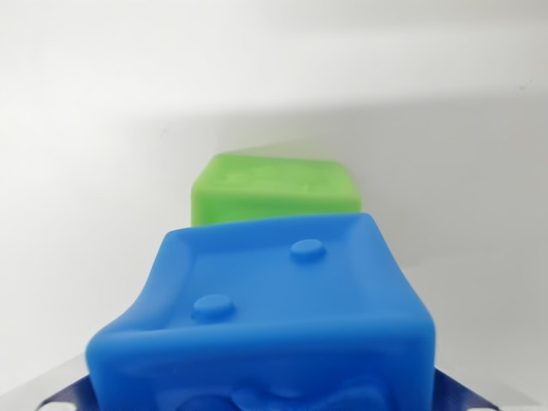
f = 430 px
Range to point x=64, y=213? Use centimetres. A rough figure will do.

19 centimetres

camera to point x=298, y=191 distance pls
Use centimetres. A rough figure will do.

14 centimetres

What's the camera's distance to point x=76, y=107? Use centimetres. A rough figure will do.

18 centimetres

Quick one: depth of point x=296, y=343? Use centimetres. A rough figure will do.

7 centimetres

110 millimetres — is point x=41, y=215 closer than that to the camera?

no

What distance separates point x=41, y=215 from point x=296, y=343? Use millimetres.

158 millimetres

